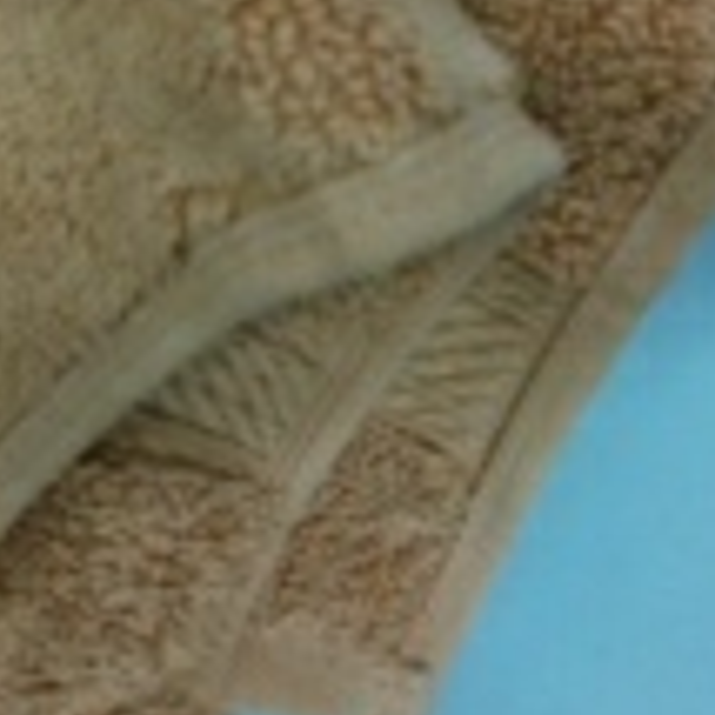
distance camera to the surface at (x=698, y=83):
4.2 in.
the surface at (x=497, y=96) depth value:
3.6 in.
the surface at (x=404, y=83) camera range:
3.1 in.
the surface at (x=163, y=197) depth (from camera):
3.7 in.
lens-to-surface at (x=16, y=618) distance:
5.3 in.
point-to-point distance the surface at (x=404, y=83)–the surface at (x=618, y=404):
2.8 in.
